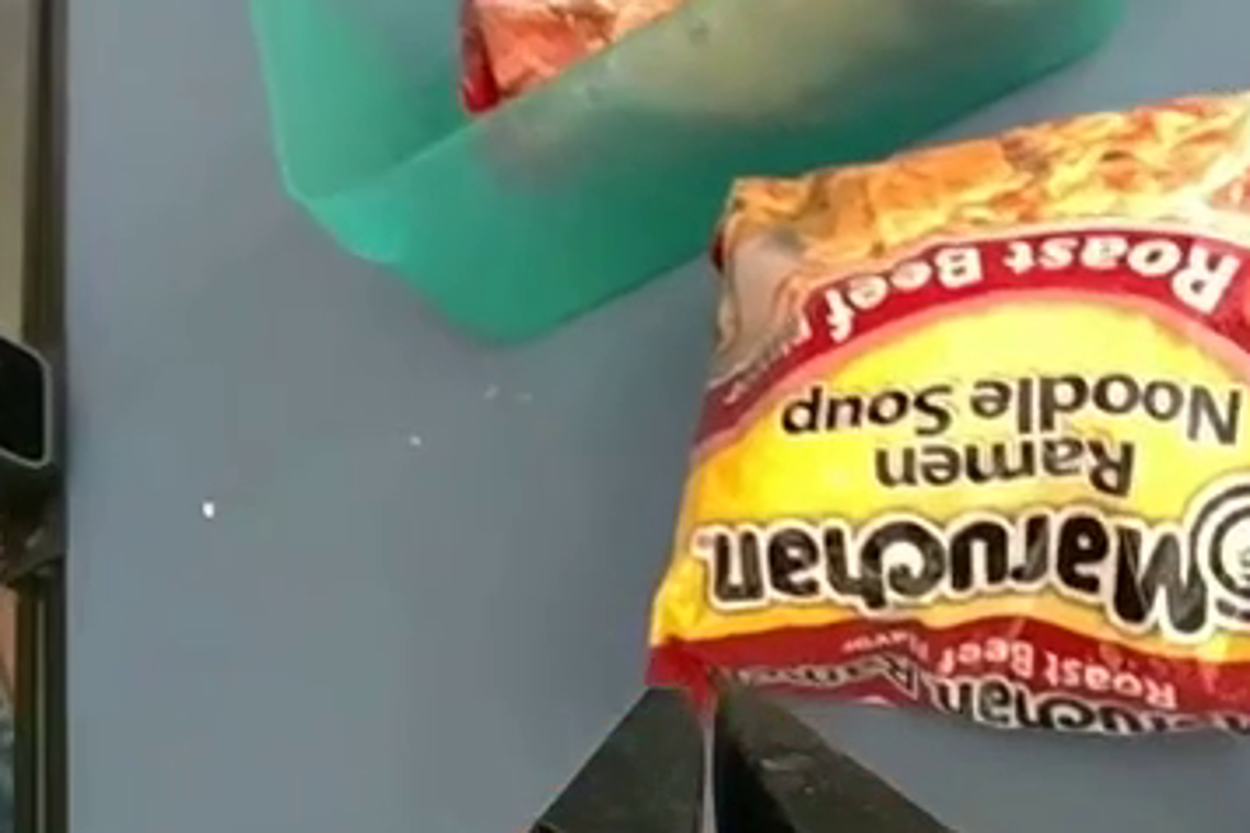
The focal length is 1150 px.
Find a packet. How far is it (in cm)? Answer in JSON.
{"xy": [1108, 488], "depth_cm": 16.0}
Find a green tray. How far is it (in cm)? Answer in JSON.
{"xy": [533, 204], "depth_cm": 23.2}
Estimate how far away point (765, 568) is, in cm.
18.1
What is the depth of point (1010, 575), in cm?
16.8
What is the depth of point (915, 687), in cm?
18.5
